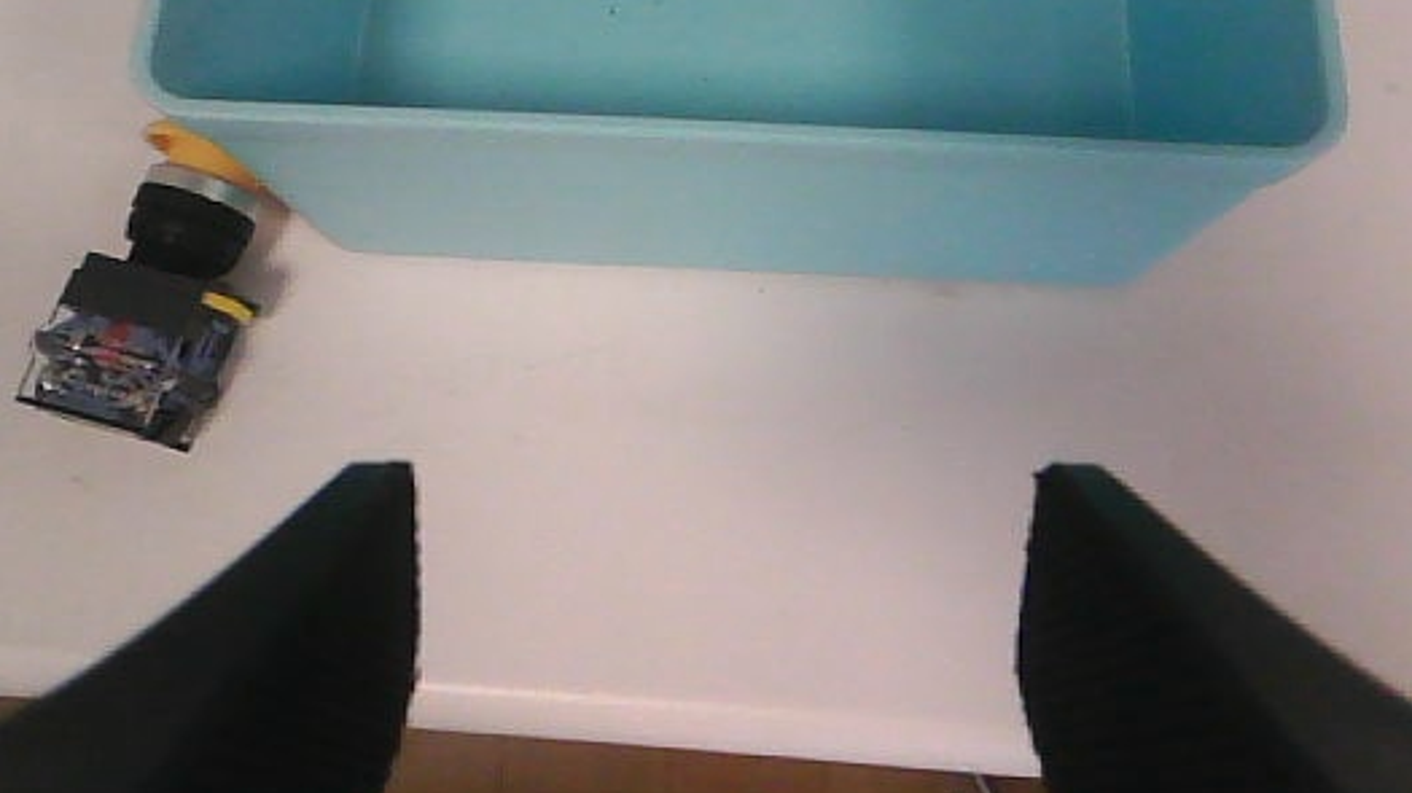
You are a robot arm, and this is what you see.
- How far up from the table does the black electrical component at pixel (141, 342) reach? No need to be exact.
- I'd say 32 mm.
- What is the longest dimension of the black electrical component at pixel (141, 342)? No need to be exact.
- 66 mm.
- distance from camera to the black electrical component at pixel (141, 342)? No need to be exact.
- About 321 mm from the camera.
